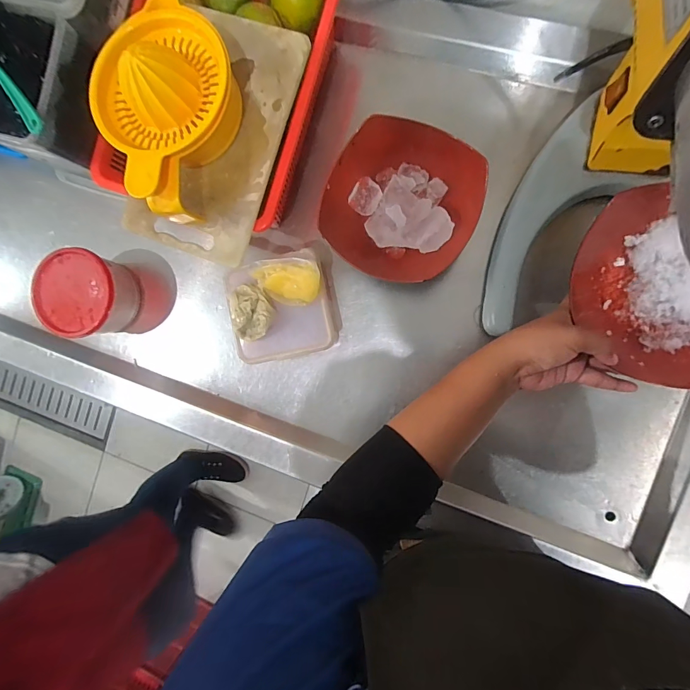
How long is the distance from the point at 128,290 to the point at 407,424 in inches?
16.50

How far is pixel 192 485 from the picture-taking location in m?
1.495

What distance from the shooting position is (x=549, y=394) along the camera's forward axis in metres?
0.461

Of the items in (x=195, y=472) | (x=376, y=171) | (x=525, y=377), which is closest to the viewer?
(x=525, y=377)

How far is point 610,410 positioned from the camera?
0.448 m

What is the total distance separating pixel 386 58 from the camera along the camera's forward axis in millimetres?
488

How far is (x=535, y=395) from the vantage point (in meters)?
0.466

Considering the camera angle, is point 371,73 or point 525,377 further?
point 371,73

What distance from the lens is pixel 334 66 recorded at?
1.669 ft

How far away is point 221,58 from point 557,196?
365 millimetres

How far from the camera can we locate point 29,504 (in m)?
1.971

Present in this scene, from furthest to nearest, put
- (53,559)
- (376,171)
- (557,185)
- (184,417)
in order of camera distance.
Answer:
1. (53,559)
2. (184,417)
3. (376,171)
4. (557,185)

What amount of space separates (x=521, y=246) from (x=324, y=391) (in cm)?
28.9

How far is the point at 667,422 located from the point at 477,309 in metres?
0.243

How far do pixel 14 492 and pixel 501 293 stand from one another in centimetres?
250.4

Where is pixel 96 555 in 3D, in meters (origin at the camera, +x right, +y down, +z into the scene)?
(-0.472, 0.399, 0.733)

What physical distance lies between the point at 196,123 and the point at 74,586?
2.463ft

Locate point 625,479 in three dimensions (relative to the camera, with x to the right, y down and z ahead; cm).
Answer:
(32.3, 15.5, 44.5)

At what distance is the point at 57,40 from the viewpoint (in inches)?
15.23

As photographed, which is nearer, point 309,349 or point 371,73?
point 309,349

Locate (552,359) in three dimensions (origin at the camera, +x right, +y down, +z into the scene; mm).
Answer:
(176, 13, 328)

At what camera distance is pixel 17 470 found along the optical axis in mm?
1992

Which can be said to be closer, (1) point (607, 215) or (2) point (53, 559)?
(1) point (607, 215)
